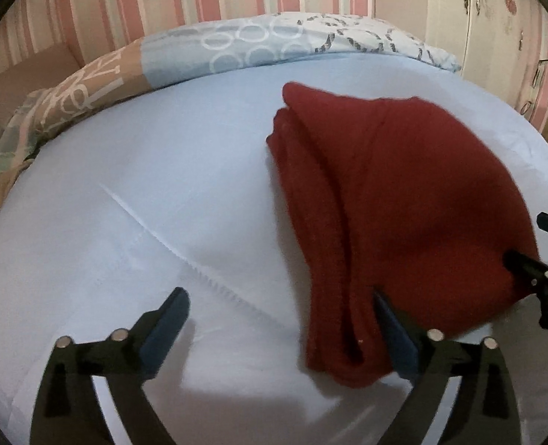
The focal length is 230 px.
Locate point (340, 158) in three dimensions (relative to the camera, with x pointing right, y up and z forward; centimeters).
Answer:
(4.1, 3.9, 13.2)

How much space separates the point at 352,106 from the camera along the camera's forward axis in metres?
0.146

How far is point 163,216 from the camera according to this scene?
20.4cm

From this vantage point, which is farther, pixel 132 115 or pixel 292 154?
pixel 132 115

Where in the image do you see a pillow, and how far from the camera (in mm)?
(274, 45), 506 mm

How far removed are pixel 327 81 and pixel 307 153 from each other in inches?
14.79

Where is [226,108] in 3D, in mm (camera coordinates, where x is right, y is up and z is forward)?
(-82, 195, 351)

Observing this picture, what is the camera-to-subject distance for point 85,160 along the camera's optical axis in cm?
32.2

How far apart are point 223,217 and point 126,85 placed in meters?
0.641

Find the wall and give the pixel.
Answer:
[200, 5]

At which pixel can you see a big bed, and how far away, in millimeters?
(133, 201), 224 millimeters

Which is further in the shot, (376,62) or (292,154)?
(376,62)

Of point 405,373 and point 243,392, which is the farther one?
point 243,392

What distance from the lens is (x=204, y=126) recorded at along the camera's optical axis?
31.5cm

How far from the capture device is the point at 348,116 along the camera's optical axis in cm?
14.1

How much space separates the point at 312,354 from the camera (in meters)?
0.110

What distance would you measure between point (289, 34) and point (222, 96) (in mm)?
347

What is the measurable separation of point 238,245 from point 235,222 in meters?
0.024

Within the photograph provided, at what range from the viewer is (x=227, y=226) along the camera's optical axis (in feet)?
0.623

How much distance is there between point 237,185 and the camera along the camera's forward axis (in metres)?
0.221
